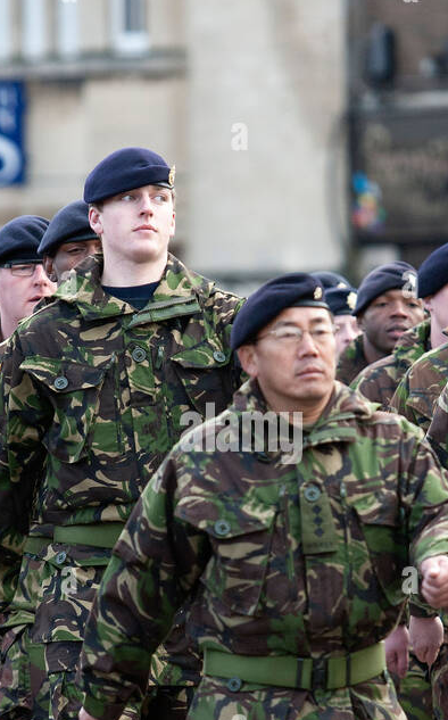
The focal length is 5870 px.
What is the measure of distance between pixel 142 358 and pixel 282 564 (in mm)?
2429

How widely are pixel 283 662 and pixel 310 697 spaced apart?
0.36ft

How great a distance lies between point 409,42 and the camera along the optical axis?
55.4 m

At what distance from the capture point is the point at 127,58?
191 feet

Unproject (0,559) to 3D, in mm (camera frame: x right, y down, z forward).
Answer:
(-625, 556, 16416)

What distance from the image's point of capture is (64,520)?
52.5 ft

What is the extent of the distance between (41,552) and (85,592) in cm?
56

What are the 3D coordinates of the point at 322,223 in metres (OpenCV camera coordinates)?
(0.94, -1.31, 56.26)

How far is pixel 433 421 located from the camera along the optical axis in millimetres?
17920

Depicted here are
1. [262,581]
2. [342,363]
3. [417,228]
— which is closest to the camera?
[262,581]

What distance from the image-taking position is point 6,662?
16.4 meters

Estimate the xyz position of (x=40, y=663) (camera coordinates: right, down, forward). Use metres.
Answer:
(-0.50, 0.83, 16.00)

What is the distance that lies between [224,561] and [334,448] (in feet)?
1.21

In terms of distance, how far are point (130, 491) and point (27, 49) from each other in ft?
146

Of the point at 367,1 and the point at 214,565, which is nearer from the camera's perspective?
the point at 214,565

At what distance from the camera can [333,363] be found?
45.2 ft

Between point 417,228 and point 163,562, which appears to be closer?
point 163,562

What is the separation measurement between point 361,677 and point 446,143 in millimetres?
40614

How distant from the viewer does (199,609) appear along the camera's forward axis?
1395 centimetres

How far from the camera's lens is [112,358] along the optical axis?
15.9 meters

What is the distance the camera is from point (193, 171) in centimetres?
5809

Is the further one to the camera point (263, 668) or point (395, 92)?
point (395, 92)

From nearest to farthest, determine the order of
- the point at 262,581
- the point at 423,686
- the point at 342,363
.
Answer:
the point at 262,581 → the point at 423,686 → the point at 342,363
